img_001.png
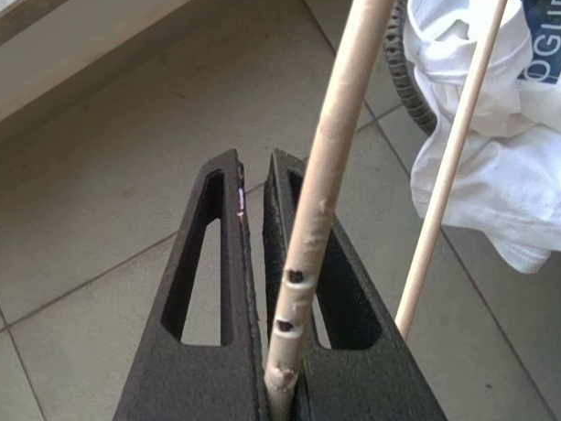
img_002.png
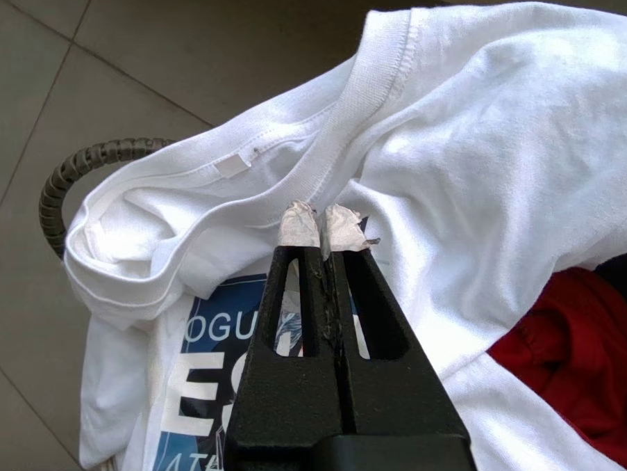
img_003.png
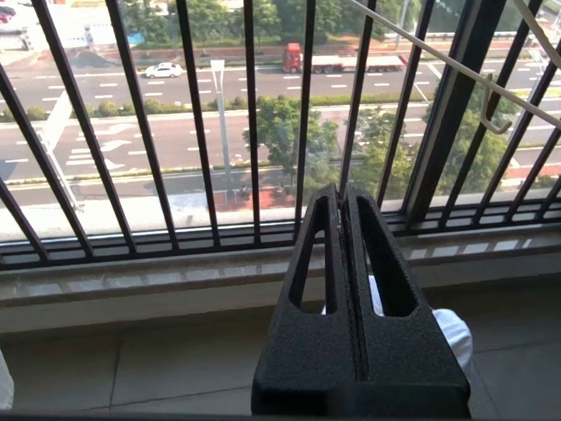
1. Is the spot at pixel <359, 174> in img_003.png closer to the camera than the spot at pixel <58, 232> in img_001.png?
No
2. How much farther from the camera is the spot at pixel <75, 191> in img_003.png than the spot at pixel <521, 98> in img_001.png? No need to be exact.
69 cm
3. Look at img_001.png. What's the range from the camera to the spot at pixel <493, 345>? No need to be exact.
77 cm
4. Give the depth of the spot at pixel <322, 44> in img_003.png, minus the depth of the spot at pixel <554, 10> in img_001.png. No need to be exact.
43 cm
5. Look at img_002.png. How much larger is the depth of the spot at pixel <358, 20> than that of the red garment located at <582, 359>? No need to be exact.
39 cm
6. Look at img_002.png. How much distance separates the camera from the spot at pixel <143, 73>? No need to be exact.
74 cm
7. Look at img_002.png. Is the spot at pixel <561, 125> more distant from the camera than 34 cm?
No
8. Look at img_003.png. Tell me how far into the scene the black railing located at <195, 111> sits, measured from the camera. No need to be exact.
95 cm
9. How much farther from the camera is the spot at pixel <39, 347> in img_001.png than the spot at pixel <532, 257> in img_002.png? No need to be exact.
70 cm
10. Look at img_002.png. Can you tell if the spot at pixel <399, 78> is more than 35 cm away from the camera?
No
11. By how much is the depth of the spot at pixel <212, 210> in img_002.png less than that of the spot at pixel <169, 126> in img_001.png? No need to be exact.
63 cm
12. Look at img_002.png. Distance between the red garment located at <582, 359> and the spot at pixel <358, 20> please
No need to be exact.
51 cm
